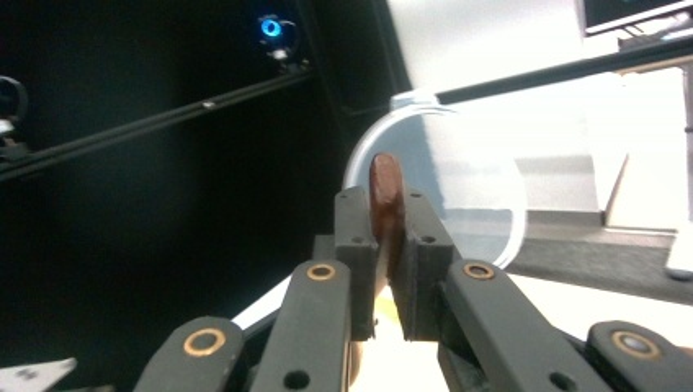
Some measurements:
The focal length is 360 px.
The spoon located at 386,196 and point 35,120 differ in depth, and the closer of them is the spoon located at 386,196.
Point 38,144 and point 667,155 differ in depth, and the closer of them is point 38,144.
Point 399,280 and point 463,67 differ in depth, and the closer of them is point 399,280.
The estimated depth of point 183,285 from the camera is 118.2 centimeters.
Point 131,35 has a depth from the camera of 105.1 centimeters.
